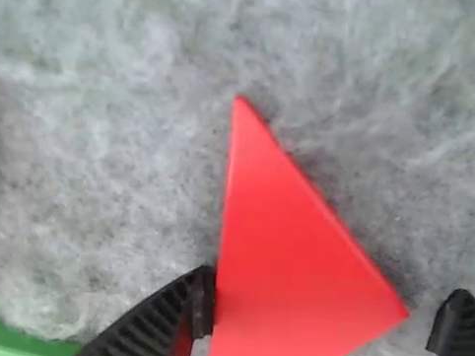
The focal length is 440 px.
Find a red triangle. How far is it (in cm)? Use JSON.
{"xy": [303, 298], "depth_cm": 10.9}
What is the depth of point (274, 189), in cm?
10.2
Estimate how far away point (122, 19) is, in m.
0.096
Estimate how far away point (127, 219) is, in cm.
11.3
